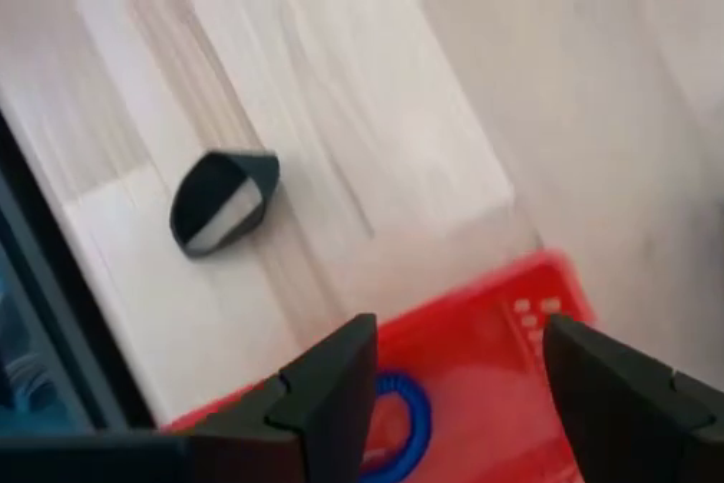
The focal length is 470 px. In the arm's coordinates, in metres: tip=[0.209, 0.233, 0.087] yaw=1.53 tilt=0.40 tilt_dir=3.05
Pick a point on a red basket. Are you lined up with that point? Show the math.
Red basket: at (511, 337)
Going straight down, the gripper lands at: (451, 318)
Gap right in the picture ≈ 0.032 m
Gap up in the picture ≈ -0.014 m
Picture right, in the arm's axes = (cos(yaw), sin(yaw)) = (cos(1.53), sin(1.53)) = (0.041, 0.999)
Picture up, in the arm's axes = (-sin(yaw), cos(yaw)) = (-0.999, 0.041)
Move = gap right × picture right + gap up × picture up = 0.032 × (0.041, 0.999) + (-0.014) × (-0.999, 0.041) = (0.015, 0.031) m
New position = tip + move = (0.209, 0.233) + (0.015, 0.031) = (0.224, 0.264) m
Length of the move = √(0.015² + 0.031²) = 0.034 m
Lined up (within 0.02 m)? 0.034 ≥ 0.02, so no
